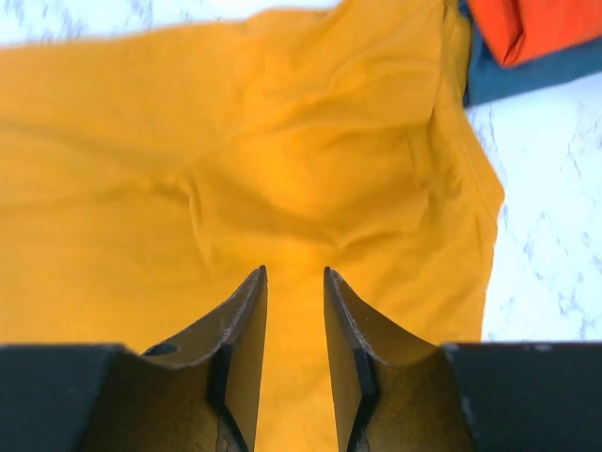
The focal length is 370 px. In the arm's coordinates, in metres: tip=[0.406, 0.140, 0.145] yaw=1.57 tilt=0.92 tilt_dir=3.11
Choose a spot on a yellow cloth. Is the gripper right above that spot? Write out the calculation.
Yellow cloth: pixel (299, 141)
Spot straight below the gripper: (289, 264)
Gap right in the image ≈ 0.008 m
Gap up in the image ≈ 0.091 m
Image right, in the arm's axes = (cos(yaw), sin(yaw)) = (cos(1.57), sin(1.57)) = (0.001, 1.000)
Image up, in the arm's axes = (-sin(yaw), cos(yaw)) = (-1.000, 0.001)
Move = gap right * image right + gap up * image up = 0.008 * (0.001, 1.000) + 0.091 * (-1.000, 0.001) = (-0.091, 0.008) m
Goal = tip + move = (0.406, 0.140) + (-0.091, 0.008) = (0.315, 0.148) m
Length of the move = sqrt((-0.091)^2 + 0.008^2) = 0.091 m
Lined up (within 0.02 m)? 0.091 >= 0.02, so no
